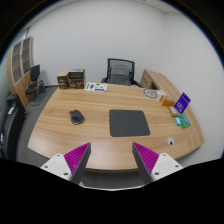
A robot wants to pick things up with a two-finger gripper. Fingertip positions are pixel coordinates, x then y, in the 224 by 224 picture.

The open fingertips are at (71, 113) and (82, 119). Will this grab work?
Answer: No

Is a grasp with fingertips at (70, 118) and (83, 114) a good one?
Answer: Yes

